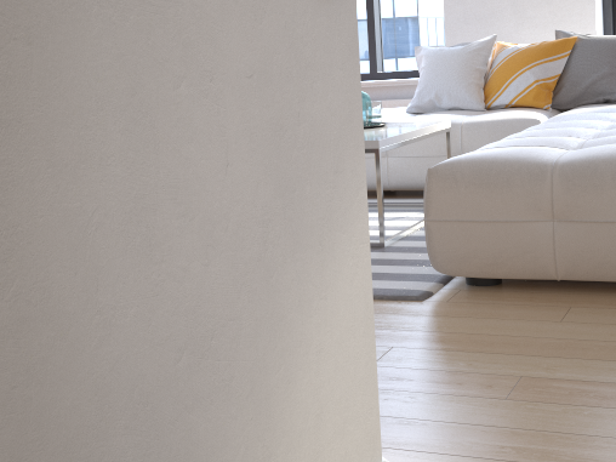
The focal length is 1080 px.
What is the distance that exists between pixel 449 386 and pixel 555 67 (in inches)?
153

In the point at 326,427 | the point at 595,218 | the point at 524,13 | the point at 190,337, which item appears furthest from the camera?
the point at 524,13

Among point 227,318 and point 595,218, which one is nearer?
point 227,318

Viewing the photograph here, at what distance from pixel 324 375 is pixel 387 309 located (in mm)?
1762

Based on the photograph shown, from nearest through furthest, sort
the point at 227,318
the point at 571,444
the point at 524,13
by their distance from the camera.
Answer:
the point at 227,318 < the point at 571,444 < the point at 524,13

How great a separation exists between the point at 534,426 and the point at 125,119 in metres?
1.45

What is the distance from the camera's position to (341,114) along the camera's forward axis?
1683mm

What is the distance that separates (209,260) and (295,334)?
282mm

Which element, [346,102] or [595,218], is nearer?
[346,102]

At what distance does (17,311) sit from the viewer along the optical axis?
3.09 ft

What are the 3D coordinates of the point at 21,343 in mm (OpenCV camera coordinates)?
(-255, 100, 949)

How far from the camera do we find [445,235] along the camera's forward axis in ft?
11.6

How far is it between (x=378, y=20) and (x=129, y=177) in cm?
719

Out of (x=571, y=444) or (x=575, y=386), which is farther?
(x=575, y=386)

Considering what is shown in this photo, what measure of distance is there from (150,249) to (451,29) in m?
6.56

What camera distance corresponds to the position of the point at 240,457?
1364mm

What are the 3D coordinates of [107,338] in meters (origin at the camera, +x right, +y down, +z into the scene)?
(-0.20, 0.11, 1.08)

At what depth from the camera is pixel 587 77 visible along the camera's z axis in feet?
19.8

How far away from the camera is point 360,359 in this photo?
1768 mm

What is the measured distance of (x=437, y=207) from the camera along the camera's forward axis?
11.6 ft

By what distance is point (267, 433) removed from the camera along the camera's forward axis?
1.44 m

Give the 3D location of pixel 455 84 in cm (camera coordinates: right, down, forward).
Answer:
(85, -85, 627)

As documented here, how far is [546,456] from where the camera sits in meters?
2.13
